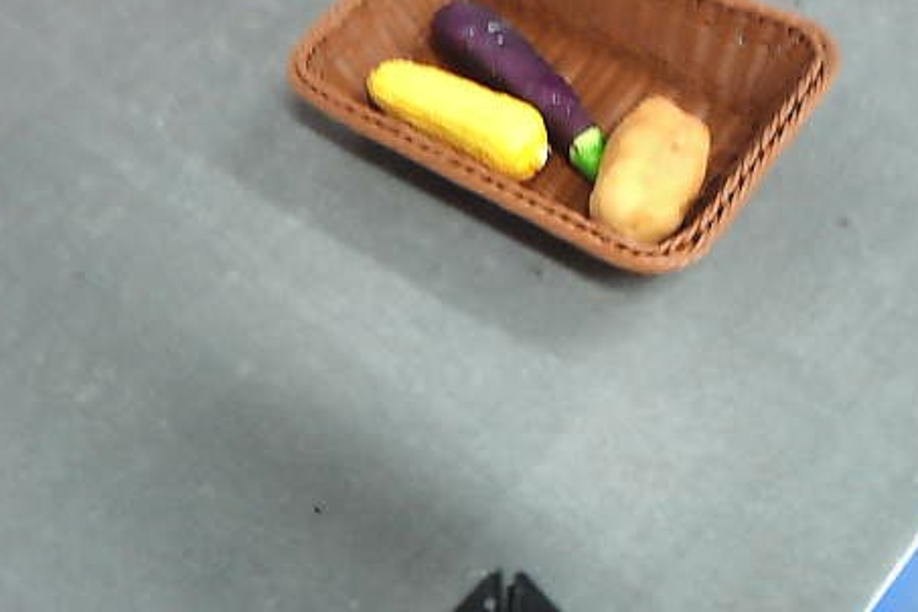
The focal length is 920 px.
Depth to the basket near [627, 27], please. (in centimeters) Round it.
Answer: Depth: 58 centimeters.
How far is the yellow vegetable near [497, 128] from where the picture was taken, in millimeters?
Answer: I'd say 528 millimeters.
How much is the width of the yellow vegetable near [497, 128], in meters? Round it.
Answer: 0.04 meters, roughly.
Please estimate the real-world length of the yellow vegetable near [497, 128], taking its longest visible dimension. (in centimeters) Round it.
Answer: 12 centimeters.
